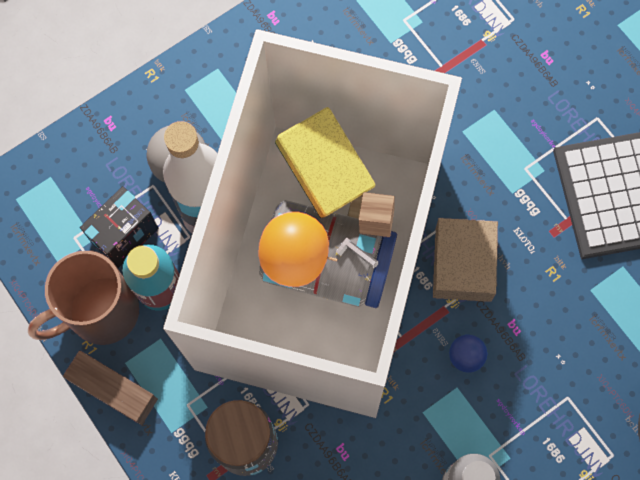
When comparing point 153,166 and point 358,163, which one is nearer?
point 358,163

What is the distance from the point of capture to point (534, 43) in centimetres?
128.0

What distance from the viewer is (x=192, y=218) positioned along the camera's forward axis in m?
1.151

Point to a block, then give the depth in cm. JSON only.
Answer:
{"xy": [110, 387], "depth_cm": 114.1}

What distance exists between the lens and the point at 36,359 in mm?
2088

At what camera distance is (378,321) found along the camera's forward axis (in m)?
1.187

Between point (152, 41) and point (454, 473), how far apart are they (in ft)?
4.754

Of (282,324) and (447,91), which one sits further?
(282,324)

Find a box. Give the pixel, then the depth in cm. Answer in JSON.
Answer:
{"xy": [465, 259], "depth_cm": 116.7}

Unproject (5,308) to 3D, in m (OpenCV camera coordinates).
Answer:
(-0.606, 0.132, 2.117)

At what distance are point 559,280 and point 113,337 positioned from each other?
0.486m

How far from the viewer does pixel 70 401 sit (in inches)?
81.30

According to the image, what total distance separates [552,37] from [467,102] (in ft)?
0.428

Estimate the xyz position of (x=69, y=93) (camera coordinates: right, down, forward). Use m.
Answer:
(-0.511, -0.299, 2.241)

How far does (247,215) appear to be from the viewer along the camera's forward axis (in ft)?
3.969

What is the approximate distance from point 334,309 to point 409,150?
194mm

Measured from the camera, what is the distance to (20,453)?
2039 mm

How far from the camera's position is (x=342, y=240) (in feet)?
3.623
